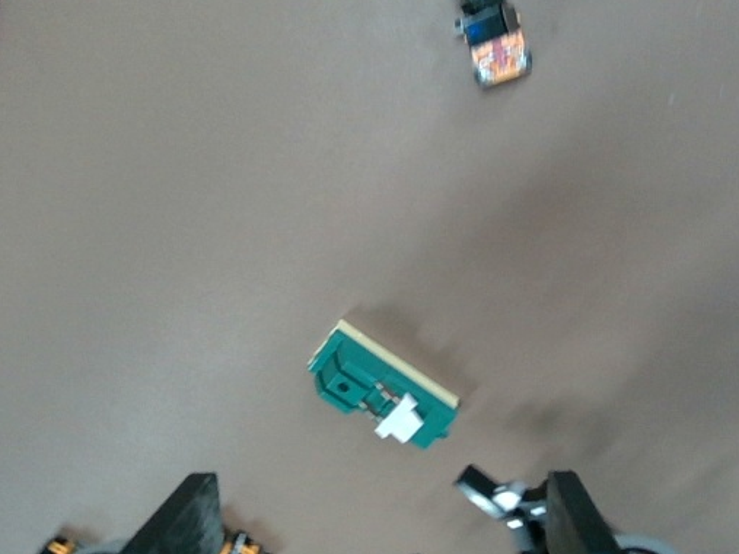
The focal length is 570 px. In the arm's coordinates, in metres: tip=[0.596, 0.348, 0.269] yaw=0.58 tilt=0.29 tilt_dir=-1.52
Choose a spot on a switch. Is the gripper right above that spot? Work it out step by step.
Switch: pixel (386, 387)
Going straight down, the gripper lands at: (457, 232)
Gap right in the picture ≈ -0.050 m
Gap up in the picture ≈ -0.114 m
Picture right, in the arm's axes = (cos(yaw), sin(yaw)) = (cos(0.58), sin(0.58)) = (0.836, 0.548)
Picture up, in the arm's axes = (-sin(yaw), cos(yaw)) = (-0.548, 0.836)
Move = gap right × picture right + gap up × picture up = -0.050 × (0.836, 0.548) + (-0.114) × (-0.548, 0.836) = (0.021, -0.123) m
Target = tip + move = (0.596, 0.348) + (0.021, -0.123) = (0.617, 0.225) m
Distance to move = √(0.021² + (-0.123)²) = 0.125 m
Lined up (within 0.02 m)? 0.125 ≥ 0.02, so no
